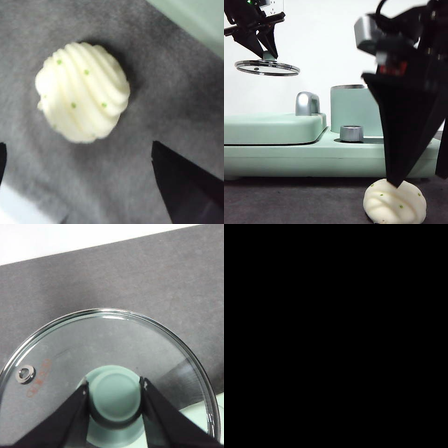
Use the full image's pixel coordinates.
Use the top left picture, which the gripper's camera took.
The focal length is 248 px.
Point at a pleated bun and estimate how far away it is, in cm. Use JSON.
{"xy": [83, 92], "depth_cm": 13.2}
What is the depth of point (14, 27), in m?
0.163
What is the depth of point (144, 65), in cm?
15.5
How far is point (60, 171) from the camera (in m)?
0.169
